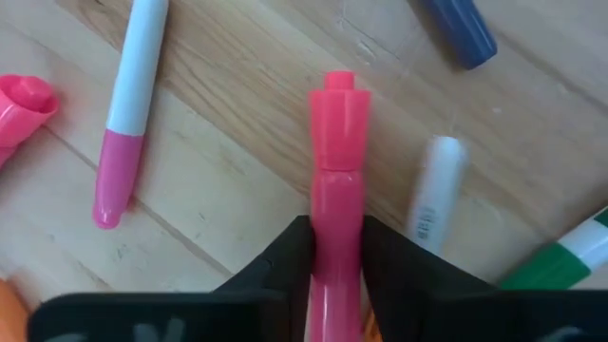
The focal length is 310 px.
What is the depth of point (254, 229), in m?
0.112
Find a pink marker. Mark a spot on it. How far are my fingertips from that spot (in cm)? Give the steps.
Where the fingertips would meet: at (334, 225), depth ≈ 10.9 cm
Pink marker: at (334, 162), depth ≈ 9.1 cm
Ahead = object depth - fingertip depth = 9.1 - 10.9 = -1.8 cm
Right of the fingertips ≈ -0.2 cm
Down from the fingertips ≈ -2.1 cm
Total distance = sqrt(ahead^2 + right^2 + down^2) = sqrt((-1.8)^2 + (-0.2)^2 + (-2.1)^2) = 2.8 cm
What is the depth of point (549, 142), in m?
0.090
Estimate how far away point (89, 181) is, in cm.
12.0
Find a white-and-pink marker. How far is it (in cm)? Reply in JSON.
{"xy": [128, 113], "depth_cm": 10.2}
